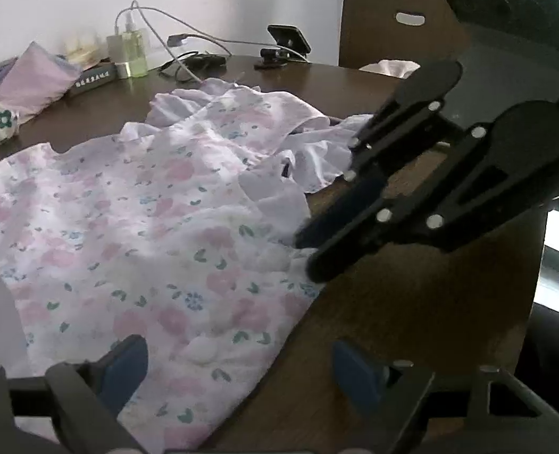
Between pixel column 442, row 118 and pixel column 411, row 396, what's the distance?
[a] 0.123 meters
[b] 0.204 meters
a

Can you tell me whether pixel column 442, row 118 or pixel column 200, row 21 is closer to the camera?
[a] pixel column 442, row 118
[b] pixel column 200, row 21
a

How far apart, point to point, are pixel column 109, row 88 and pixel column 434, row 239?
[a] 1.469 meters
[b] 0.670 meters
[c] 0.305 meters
b

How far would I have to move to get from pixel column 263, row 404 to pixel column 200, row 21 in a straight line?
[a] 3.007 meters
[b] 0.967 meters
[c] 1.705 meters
b

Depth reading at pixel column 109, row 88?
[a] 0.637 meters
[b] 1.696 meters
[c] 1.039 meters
a

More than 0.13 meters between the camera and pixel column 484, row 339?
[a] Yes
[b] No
a

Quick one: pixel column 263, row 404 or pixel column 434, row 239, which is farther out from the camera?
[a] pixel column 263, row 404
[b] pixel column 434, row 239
a

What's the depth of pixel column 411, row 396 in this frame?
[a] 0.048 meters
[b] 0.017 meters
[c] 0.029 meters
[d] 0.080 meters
d

